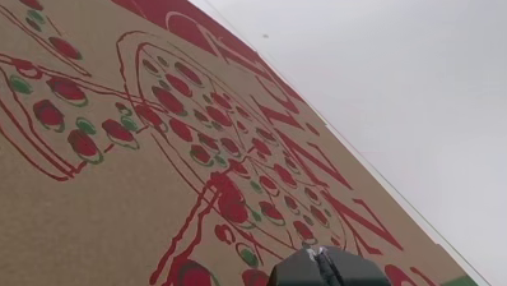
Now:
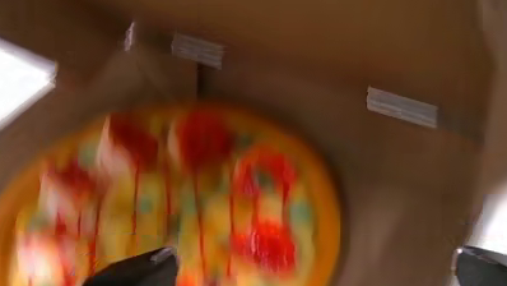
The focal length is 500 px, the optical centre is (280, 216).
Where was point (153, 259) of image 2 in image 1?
on the gripper
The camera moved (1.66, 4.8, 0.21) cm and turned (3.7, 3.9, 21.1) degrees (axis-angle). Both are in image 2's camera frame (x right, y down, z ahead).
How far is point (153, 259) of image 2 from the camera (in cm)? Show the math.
Same point in image 1: it moves with the camera, so can't triangulate
Estimated depth ~ 9.2 cm
